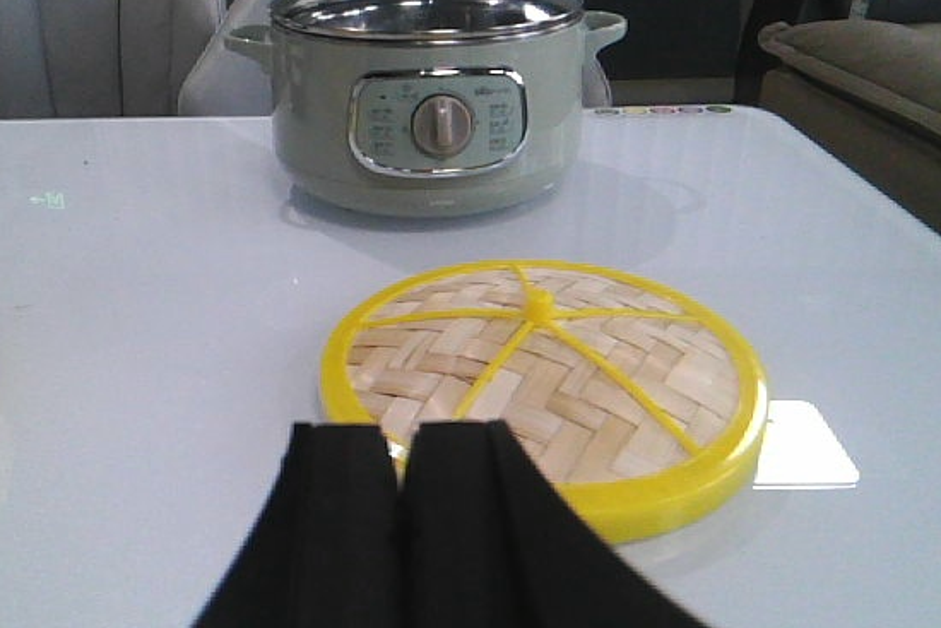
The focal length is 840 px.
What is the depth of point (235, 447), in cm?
40.1
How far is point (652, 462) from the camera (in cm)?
35.3
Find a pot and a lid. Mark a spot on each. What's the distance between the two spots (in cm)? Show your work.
Pot: at (425, 72), depth ≈ 54.9 cm
Lid: at (627, 389), depth ≈ 38.1 cm
Difference in the image plane ≈ 19.9 cm
Depth difference = 54.9 − 38.1 = 16.8 cm
Distance = √(difference in the image plane² + depth difference²) = √(19.9² + 16.8²) = 26.0 cm
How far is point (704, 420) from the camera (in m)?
0.376
